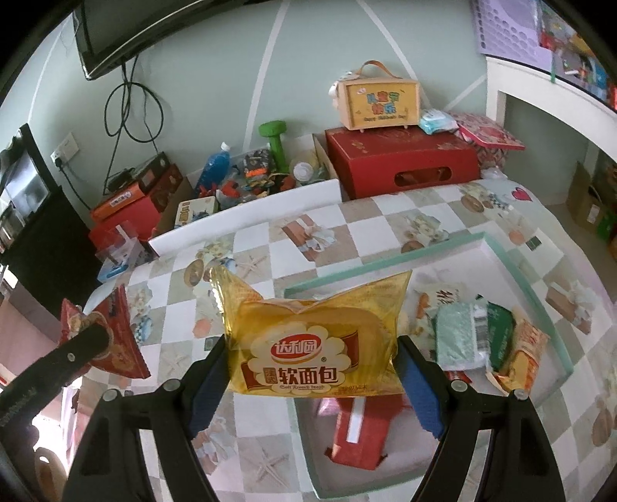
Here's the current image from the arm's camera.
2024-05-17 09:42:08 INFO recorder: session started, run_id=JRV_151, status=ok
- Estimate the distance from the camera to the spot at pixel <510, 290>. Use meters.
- 0.230 metres
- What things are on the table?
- Snack packets, a tray, boxes, a white bin of small items, a tablecloth
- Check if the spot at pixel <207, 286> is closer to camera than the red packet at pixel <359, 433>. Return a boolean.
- false
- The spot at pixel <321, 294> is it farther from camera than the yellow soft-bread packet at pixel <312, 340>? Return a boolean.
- true
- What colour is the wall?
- Pale grey-green
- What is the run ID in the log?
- The run ID is JRV_151.
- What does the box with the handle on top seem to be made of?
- It seems to be made of cardboard.
